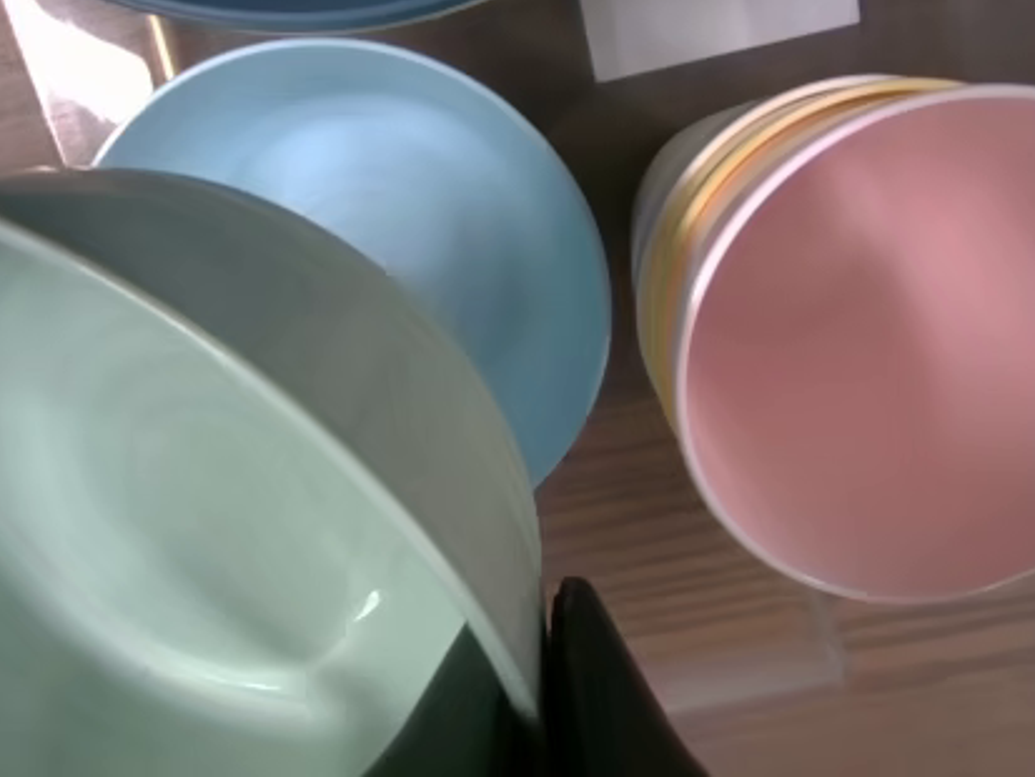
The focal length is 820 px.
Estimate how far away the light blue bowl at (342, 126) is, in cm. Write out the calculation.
Actual size ≈ 12.6 cm
Opposite edges: (206, 63), (604, 355)
Size in pixels = √((604 - 206)² + (355 - 63)²) = 494 px
Depth = focal length · actual size / size in pixels = 820 · 12.6 / 494 = 20.9 cm
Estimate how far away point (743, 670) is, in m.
0.283
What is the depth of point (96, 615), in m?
0.124
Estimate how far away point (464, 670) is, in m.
0.069
